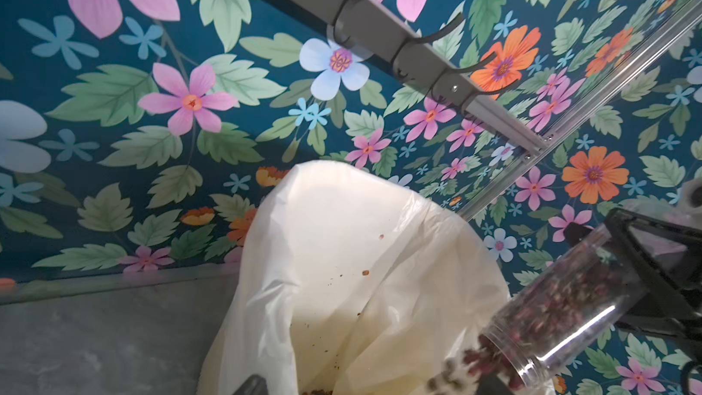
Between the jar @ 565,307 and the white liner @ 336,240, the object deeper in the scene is the white liner.
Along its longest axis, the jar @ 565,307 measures 10.6 cm.
